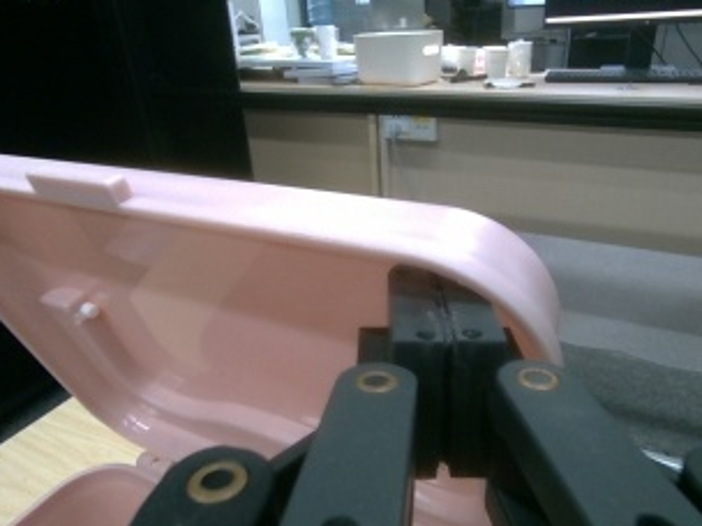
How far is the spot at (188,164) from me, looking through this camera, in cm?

Approximately 140 cm.

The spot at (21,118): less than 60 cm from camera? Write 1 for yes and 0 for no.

0

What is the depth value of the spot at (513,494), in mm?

Approximately 70 mm.

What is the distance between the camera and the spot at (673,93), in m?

Approximately 1.10 m.

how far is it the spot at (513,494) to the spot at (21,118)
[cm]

Approximately 130 cm.

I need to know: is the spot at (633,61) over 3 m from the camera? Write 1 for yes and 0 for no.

0

